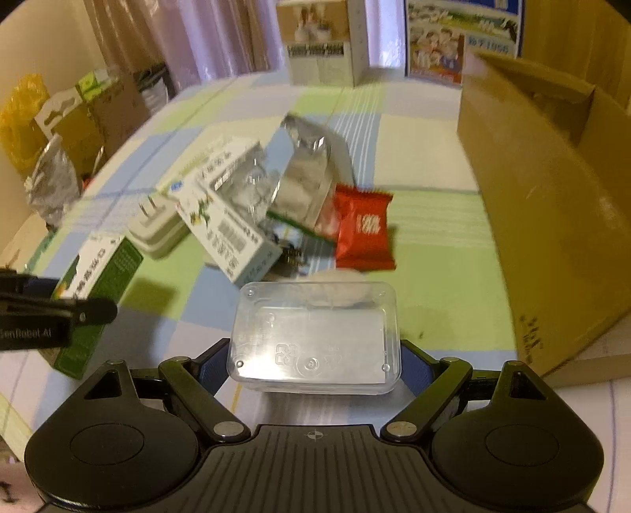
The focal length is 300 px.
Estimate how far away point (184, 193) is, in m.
0.276
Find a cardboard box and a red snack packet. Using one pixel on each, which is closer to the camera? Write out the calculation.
Cardboard box: pixel (325, 36), depth ≈ 37.8 cm
Red snack packet: pixel (362, 248), depth ≈ 21.8 cm
Compare the depths: 21.8 < 37.8
Closer: red snack packet
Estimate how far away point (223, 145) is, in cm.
33.2
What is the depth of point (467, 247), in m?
0.232
